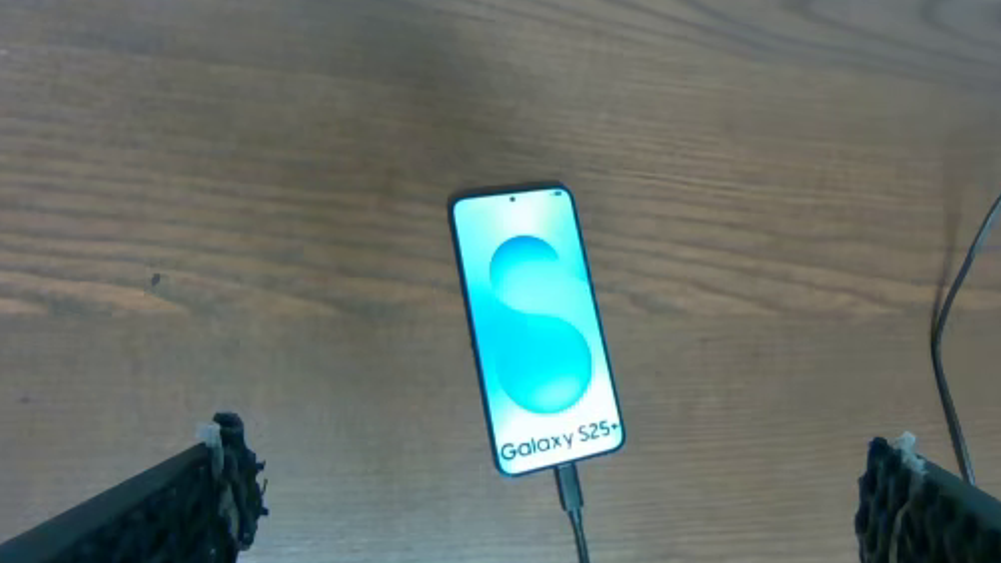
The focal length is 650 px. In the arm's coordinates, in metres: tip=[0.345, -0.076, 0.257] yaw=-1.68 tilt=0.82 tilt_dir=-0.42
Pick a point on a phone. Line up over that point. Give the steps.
Phone: at (552, 410)
Where the gripper would land: (405, 468)
Gap right in the picture ≈ 0.076 m
Gap up in the picture ≈ 0.031 m
Picture right, in the arm's axes = (cos(yaw), sin(yaw)) = (cos(-1.68), sin(-1.68)) = (-0.109, -0.994)
Picture up, in the arm's axes = (-sin(yaw), cos(yaw)) = (0.994, -0.109)
Move = gap right × picture right + gap up × picture up = 0.076 × (-0.109, -0.994) + 0.031 × (0.994, -0.109) = (0.023, -0.079) m
Goal = tip + move = (0.345, -0.076) + (0.023, -0.079) = (0.368, -0.155) m
Distance to move = √(0.023² + (-0.079)²) = 0.082 m
Lined up before moving (within 0.02 m)? 0.082 ≥ 0.02, so no
